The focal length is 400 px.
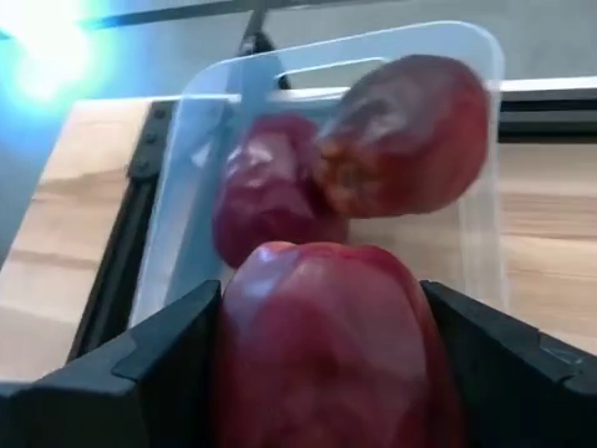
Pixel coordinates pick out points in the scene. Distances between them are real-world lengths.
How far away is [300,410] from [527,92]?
0.210m

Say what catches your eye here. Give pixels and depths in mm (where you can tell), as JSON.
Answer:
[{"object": "maroon fruit", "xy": [326, 336], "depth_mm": 77}, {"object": "clear basket", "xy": [468, 237]}]

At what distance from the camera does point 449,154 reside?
0.146 meters

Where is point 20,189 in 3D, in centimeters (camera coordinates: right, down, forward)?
(-124.2, -15.3, 174.3)

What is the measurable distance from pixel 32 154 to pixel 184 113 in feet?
6.424

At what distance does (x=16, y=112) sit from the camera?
6.520 feet

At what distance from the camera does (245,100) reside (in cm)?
25.5

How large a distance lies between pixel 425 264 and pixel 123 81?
1.933 metres

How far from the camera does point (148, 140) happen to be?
0.897ft

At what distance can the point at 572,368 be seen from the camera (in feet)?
0.204

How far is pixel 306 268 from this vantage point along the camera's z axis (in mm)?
85

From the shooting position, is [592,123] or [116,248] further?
[116,248]

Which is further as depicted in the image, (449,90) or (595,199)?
(595,199)

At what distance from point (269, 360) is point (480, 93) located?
0.127m

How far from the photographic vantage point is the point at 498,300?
0.197 meters

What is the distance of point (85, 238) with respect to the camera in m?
0.291

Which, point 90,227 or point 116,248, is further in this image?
point 90,227

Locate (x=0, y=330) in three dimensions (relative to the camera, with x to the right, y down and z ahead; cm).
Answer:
(-21.8, 7.8, 28.4)
